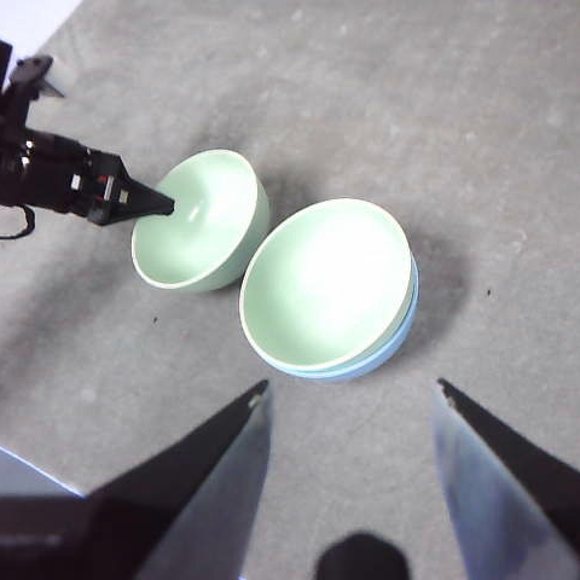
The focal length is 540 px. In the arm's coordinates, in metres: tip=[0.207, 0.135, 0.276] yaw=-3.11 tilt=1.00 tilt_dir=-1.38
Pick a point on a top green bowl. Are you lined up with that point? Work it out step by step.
Top green bowl: pixel (326, 284)
Where the gripper would land if lowered straight down: (457, 577)
Offset right in the picture ≈ -0.080 m
Offset up in the picture ≈ 0.207 m
Picture right, in the arm's axes = (cos(yaw), sin(yaw)) = (cos(-3.11), sin(-3.11)) = (-1.000, -0.032)
Picture up, in the arm's axes = (-sin(yaw), cos(yaw)) = (0.032, -1.000)
Move = offset right × picture right + offset up × picture up = -0.080 × (-1.000, -0.032) + 0.207 × (0.032, -1.000) = (0.087, -0.204) m
Goal = tip + move = (0.207, 0.135) + (0.087, -0.204) = (0.294, -0.069) m
Distance to move = √(0.087² + (-0.204)²) = 0.222 m
Lined up (within 0.02 m)? 0.222 ≥ 0.02, so no
